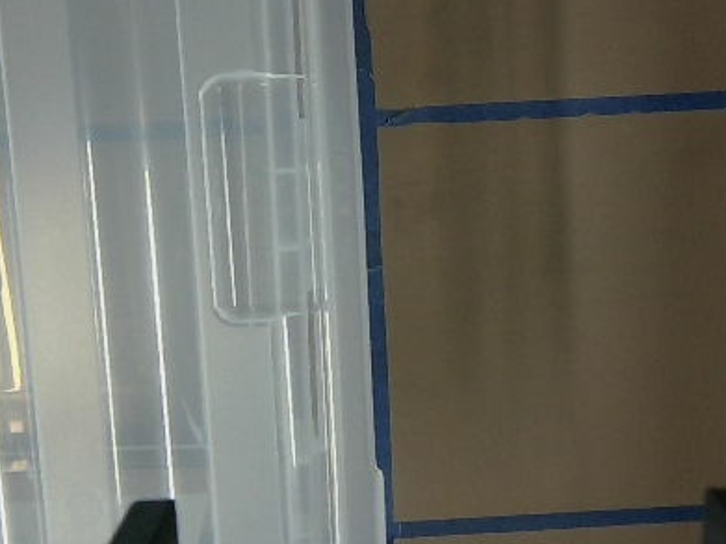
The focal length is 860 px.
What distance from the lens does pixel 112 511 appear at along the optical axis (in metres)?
0.472

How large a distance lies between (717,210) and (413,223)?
170 mm

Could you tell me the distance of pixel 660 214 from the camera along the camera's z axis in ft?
1.571

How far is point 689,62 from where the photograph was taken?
0.462 meters

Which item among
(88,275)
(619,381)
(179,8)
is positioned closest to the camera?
(179,8)

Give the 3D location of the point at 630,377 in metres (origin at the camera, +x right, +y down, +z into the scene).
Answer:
(0.152, 0.060, 0.498)

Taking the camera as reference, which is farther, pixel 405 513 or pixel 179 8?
pixel 405 513

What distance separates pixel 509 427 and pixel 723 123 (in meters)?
0.208

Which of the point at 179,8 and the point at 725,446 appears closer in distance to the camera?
the point at 179,8

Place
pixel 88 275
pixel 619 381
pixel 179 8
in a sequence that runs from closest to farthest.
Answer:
1. pixel 179 8
2. pixel 88 275
3. pixel 619 381

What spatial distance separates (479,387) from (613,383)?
76mm

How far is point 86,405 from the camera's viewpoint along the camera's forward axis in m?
0.468

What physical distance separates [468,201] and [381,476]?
159 millimetres

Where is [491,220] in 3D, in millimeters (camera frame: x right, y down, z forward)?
(71, -29, 479)

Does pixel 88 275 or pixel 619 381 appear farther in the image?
pixel 619 381

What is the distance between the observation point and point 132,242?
45.5cm

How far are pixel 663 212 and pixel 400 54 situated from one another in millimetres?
171

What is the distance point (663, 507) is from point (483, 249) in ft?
0.617

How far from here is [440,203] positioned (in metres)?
0.476

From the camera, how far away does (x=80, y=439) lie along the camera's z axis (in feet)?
1.543

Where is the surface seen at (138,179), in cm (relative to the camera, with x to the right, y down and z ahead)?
(-11.7, -4.9, 45.0)

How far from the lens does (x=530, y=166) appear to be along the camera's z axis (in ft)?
1.551

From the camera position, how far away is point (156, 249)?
0.453 m
